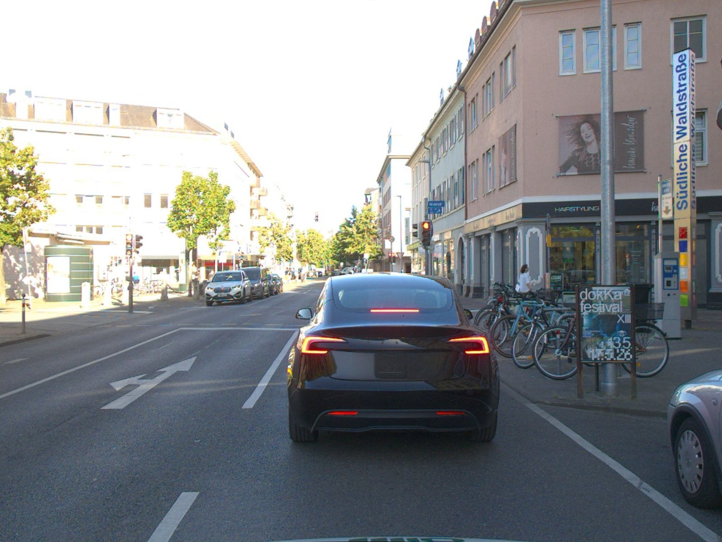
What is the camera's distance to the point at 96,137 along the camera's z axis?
3133 inches

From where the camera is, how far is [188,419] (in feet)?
24.4

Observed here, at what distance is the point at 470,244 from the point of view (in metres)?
39.1

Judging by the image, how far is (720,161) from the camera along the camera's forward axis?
25146 millimetres

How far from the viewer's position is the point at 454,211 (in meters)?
43.9

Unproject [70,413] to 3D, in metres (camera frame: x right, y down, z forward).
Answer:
(-3.13, 1.46, 7.89)

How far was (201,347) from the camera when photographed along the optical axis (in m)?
14.7

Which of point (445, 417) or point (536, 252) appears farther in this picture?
point (536, 252)

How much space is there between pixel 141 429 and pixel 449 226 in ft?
131

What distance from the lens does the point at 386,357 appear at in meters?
5.76

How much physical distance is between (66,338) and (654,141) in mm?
20284

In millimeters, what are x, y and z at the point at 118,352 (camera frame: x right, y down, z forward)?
(-4652, 1495, 14013)

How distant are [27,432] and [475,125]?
106ft

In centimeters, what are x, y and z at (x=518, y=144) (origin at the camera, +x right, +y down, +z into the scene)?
(612, -469, 2819)

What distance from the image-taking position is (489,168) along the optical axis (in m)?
34.3

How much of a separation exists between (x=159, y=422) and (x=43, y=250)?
38859 millimetres

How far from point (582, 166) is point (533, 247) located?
3315 mm

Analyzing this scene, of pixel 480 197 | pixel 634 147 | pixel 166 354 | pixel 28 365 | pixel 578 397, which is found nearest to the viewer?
pixel 578 397

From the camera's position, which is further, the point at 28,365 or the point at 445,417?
the point at 28,365

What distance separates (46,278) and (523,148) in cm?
2411

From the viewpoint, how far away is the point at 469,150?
38634mm

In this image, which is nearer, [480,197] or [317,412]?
[317,412]

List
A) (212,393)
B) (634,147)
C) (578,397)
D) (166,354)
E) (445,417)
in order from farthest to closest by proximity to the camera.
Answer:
(634,147)
(166,354)
(212,393)
(578,397)
(445,417)
